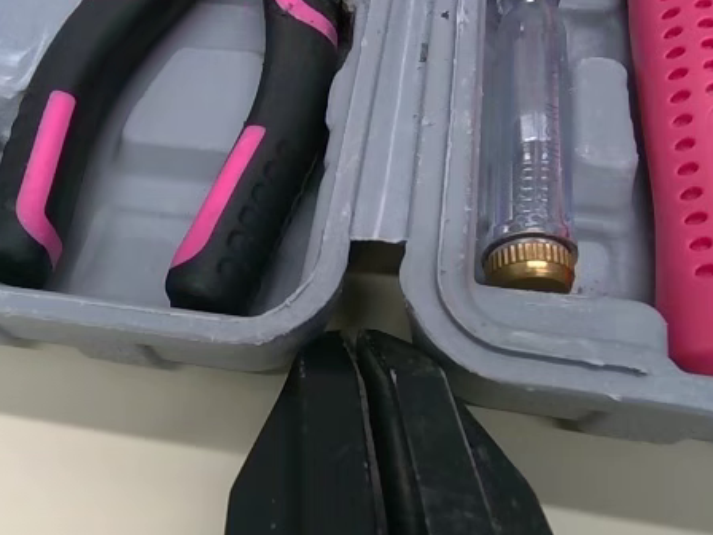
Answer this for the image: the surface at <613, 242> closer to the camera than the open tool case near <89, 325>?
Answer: No
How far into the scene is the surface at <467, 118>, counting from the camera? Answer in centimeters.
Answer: About 10 cm.
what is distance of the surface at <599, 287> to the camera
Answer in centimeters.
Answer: Maybe 10 cm.
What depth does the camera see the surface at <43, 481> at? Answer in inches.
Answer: I'd estimate 4 in.
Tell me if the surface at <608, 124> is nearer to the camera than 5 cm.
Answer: No
